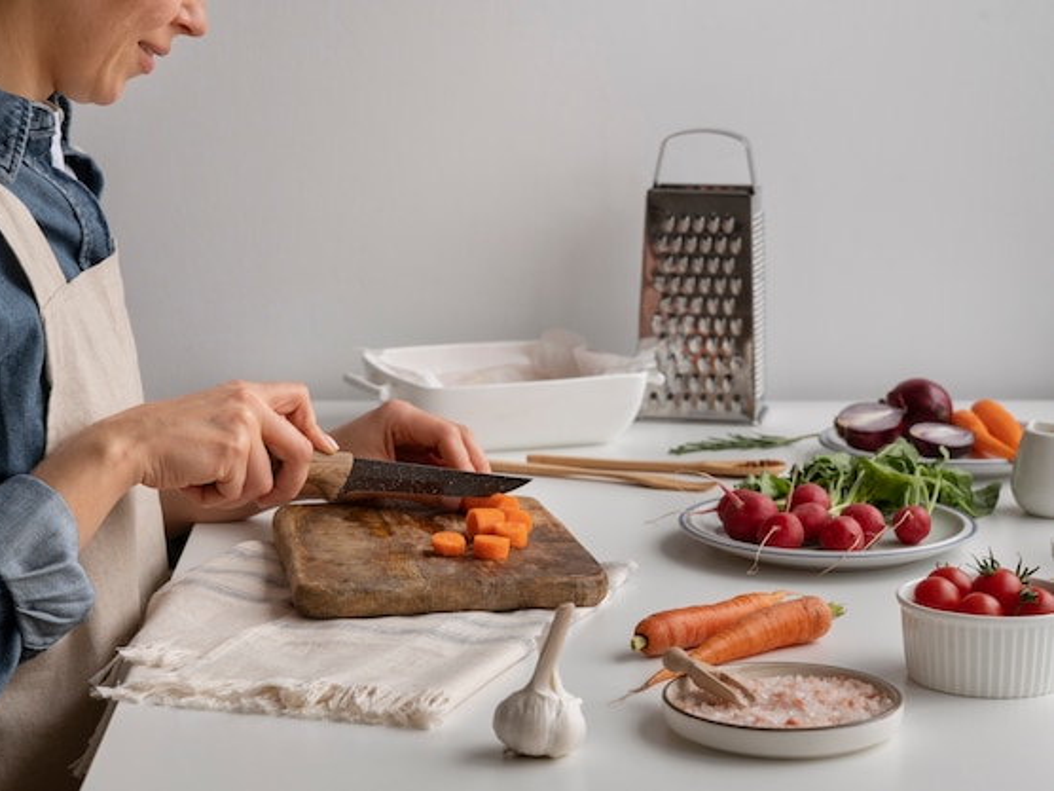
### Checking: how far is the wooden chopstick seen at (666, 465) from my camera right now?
2.2 m

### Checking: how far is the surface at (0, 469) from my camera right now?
1.7 m

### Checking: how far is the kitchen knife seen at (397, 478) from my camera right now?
1.9 m

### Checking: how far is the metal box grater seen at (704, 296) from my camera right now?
2.5 m

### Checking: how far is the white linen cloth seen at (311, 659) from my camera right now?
1.6 m

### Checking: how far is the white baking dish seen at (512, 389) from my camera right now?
2.3 m

